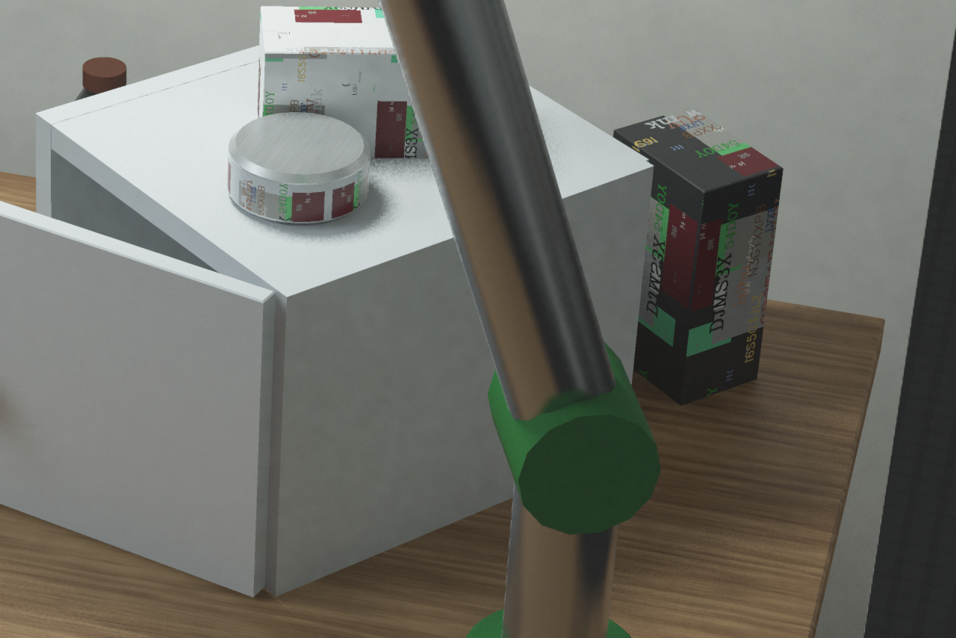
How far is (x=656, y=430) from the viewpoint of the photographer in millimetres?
2245

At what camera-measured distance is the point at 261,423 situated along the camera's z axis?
1.993 m

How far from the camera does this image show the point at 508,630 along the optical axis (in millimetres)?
1952

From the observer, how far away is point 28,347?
2051 millimetres

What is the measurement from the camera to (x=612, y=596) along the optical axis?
2085 mm

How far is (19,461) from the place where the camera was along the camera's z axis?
2098 mm

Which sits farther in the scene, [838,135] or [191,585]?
[838,135]

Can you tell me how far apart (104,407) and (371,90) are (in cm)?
25.1

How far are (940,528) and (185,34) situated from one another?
57.15 inches

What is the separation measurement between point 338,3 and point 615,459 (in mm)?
844

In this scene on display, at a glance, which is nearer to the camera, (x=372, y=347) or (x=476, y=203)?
(x=476, y=203)

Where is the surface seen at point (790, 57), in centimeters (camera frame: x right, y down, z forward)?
(23.5, -19.6, 255.7)

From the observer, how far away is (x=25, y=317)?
2.041m

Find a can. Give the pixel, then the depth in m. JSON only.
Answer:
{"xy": [298, 168], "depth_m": 2.010}

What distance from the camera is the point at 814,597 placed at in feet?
6.881

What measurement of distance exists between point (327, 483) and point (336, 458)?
1.7 cm

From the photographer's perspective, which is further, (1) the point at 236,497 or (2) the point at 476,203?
(1) the point at 236,497

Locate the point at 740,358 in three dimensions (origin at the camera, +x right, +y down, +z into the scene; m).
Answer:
(0.176, 0.027, 2.286)
